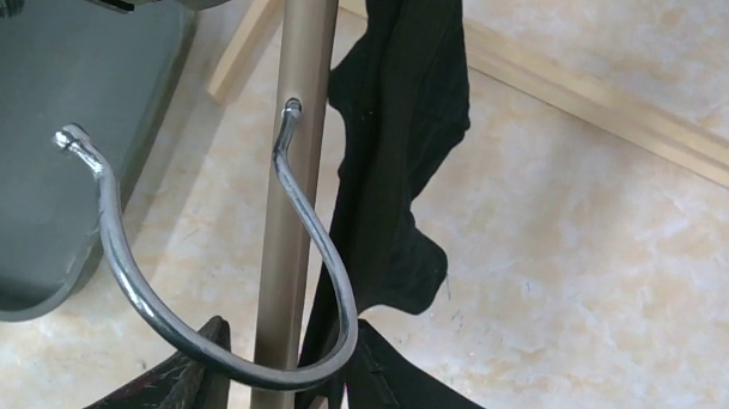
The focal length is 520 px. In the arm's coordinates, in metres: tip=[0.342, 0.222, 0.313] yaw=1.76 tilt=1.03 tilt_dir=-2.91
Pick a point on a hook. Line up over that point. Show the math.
Hook: at (265, 378)
Spot straight below the gripper: (291, 328)
Error right in the image ~ -0.002 m
Error up in the image ~ -0.011 m
Image right, in the arm's axes = (cos(yaw), sin(yaw)) = (cos(1.76), sin(1.76)) = (-0.188, 0.982)
Image up, in the arm's axes = (-sin(yaw), cos(yaw)) = (-0.982, -0.188)
Move = error right * image right + error up * image up = -0.002 * (-0.188, 0.982) + (-0.011) * (-0.982, -0.188) = (0.011, 0.000) m
Goal = tip + move = (0.342, 0.222) + (0.011, 0.000) = (0.353, 0.222) m
Length of the move = sqrt(0.011**2 + 0.000**2) = 0.011 m
Lined up already (within 0.02 m)? 0.011 < 0.02, so yes
